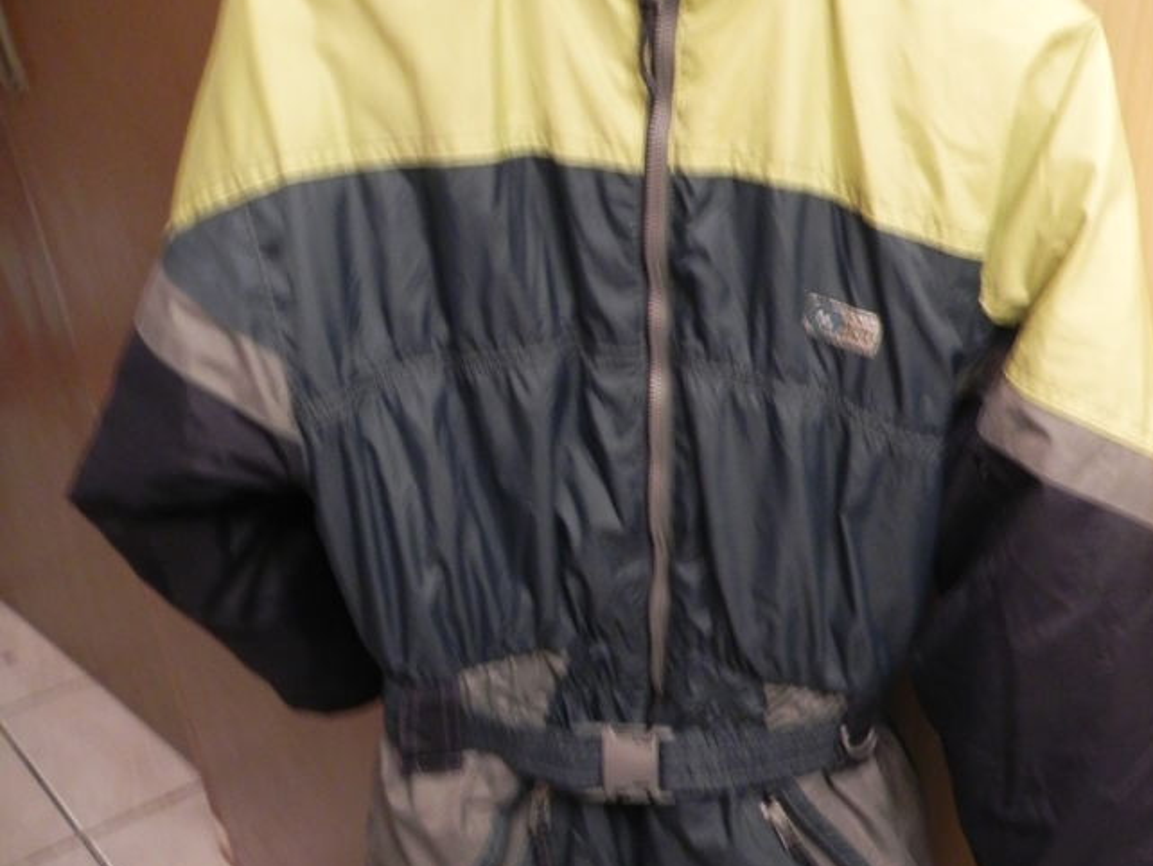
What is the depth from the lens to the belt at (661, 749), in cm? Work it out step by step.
Opposite edges: (385, 721), (870, 752)
Real size across the line of sight ≈ 31.2 cm
Size in pixels = √((870 - 385)² + (752 - 721)²) = 486 px
Focal length ≈ 1350 px
Depth = focal length × real size / size in pixels = 1350 × 31.2 / 486 = 86.7 cm
